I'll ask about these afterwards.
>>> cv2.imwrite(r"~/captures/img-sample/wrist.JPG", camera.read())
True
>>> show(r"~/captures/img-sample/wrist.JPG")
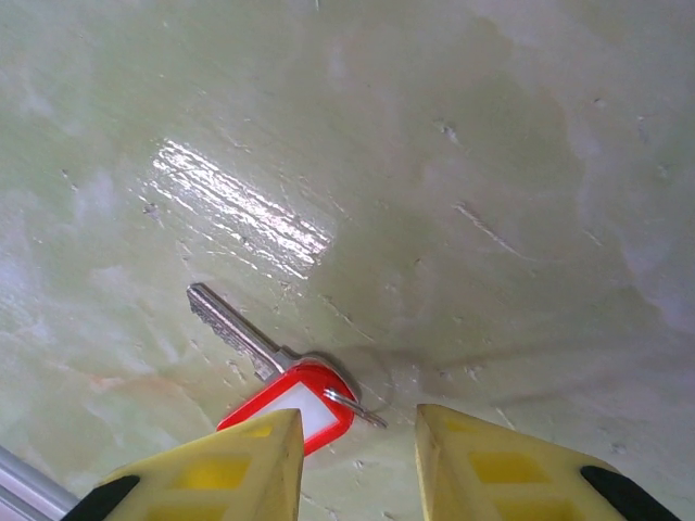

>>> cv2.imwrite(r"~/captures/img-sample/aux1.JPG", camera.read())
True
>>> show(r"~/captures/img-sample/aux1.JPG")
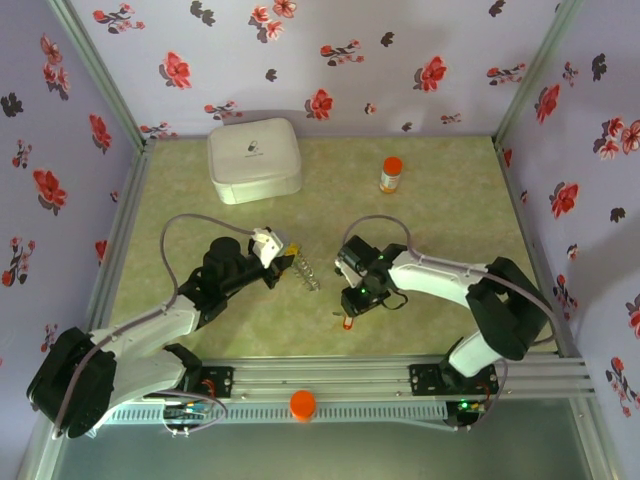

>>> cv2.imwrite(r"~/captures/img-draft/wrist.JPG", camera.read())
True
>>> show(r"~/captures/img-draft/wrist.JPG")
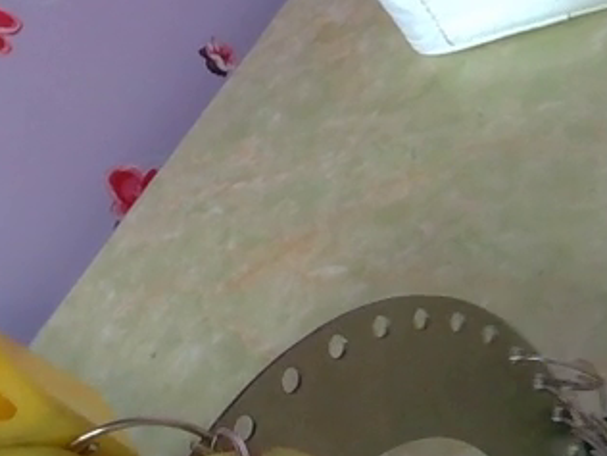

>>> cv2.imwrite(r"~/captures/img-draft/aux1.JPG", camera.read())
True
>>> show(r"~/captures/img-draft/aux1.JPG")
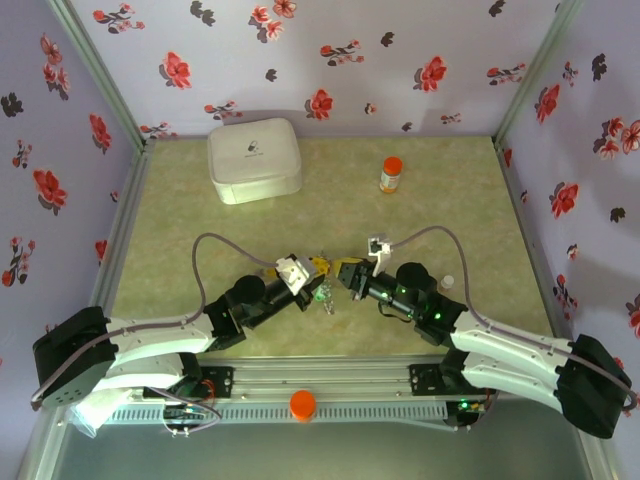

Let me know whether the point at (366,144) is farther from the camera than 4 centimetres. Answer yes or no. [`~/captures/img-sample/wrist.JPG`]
yes
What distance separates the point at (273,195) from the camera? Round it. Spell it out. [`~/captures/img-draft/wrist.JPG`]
fifty-three centimetres
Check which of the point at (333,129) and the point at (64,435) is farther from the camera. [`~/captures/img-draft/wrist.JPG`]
the point at (333,129)
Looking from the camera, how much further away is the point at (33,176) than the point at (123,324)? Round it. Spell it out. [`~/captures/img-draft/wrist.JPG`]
sixteen centimetres
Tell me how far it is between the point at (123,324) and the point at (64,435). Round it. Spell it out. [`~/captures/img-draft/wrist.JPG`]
forty-seven centimetres
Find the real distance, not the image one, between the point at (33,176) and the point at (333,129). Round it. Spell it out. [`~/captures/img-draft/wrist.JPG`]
thirty-four centimetres
